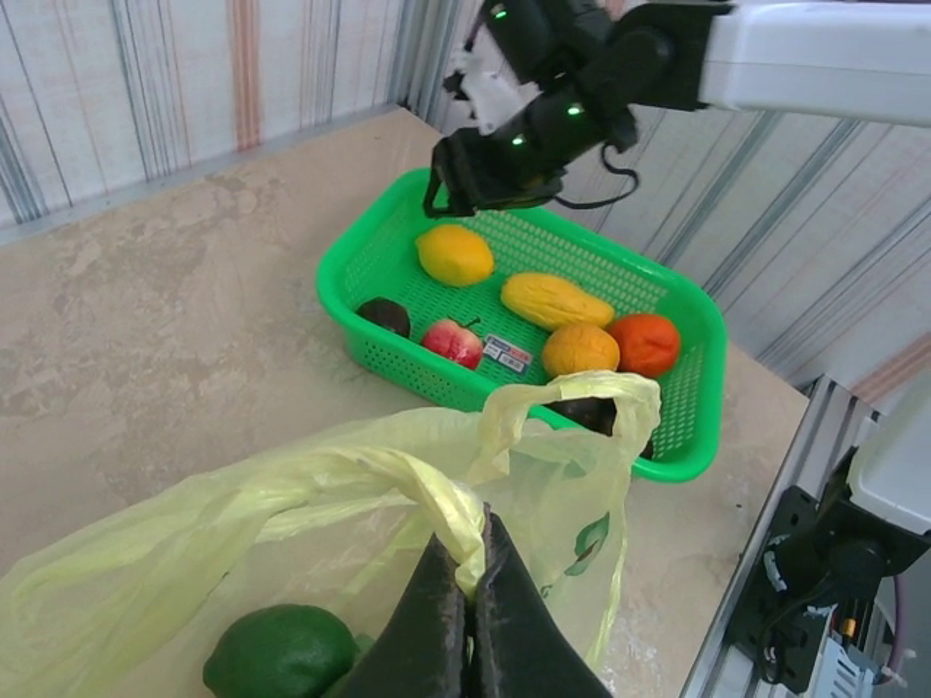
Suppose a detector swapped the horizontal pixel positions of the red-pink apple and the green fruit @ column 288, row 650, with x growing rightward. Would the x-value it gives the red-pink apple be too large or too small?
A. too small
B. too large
A.
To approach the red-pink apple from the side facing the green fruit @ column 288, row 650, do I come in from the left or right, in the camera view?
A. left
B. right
A.
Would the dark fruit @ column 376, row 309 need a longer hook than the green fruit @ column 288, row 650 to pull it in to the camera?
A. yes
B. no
A.
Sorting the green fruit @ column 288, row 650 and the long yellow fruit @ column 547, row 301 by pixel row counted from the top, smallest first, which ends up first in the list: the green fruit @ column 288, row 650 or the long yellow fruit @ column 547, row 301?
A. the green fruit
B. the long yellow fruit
B.
